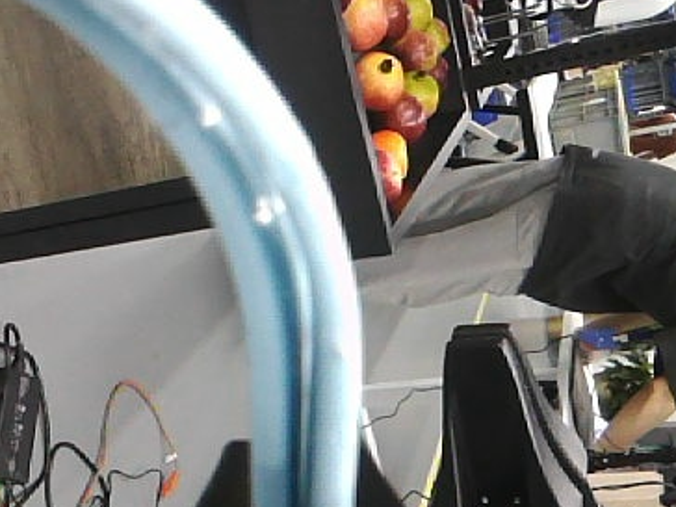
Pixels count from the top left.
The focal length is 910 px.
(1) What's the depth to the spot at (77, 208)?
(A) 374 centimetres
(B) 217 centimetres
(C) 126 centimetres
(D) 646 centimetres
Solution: (C) 126 centimetres
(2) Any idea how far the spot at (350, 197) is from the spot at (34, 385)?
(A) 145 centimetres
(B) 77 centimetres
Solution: (B) 77 centimetres
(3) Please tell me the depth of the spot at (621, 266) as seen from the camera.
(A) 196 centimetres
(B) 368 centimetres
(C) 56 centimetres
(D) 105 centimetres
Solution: (A) 196 centimetres
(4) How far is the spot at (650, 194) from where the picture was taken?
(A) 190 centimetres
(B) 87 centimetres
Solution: (A) 190 centimetres
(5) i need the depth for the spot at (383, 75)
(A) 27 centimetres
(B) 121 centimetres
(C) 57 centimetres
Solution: (B) 121 centimetres
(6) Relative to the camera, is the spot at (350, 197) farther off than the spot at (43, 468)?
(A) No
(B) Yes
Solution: (A) No
